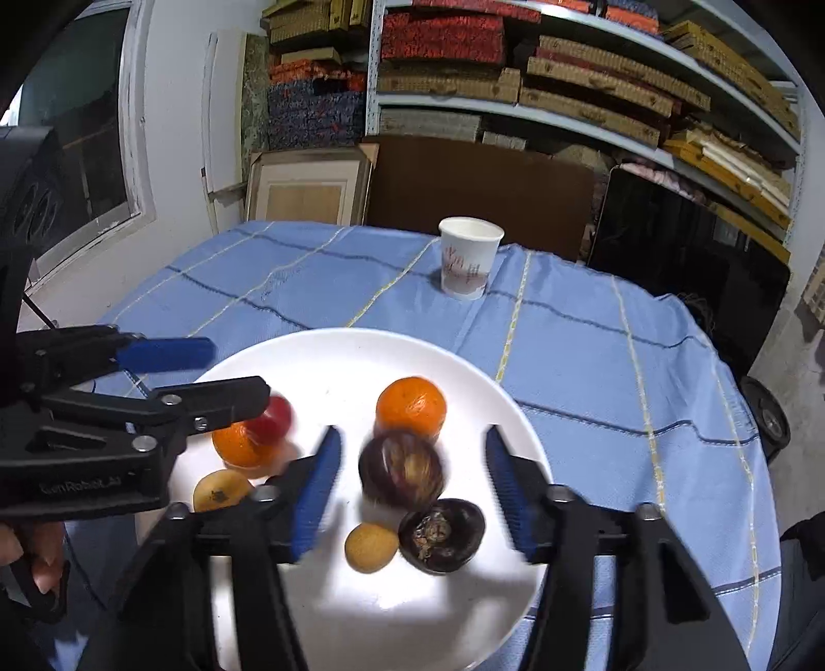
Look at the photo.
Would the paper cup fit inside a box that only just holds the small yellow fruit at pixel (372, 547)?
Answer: No.
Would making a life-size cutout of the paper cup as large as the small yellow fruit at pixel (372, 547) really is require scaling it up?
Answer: No.
